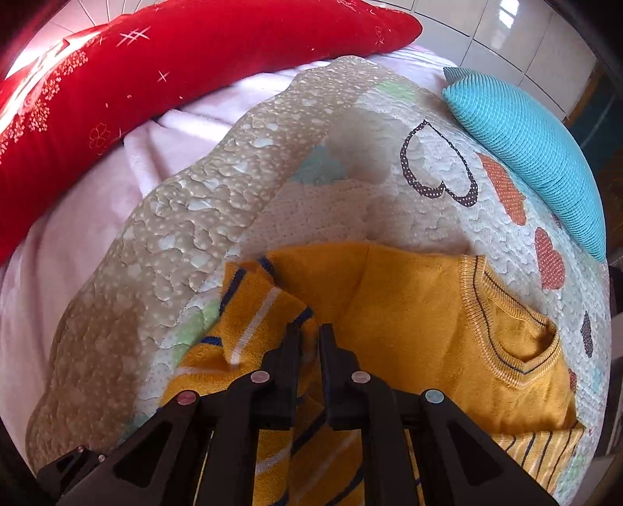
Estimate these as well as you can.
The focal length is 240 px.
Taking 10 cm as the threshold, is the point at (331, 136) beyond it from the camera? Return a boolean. True
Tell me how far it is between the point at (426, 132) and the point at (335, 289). 24 cm.
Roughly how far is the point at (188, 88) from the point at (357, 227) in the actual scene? 28 cm.
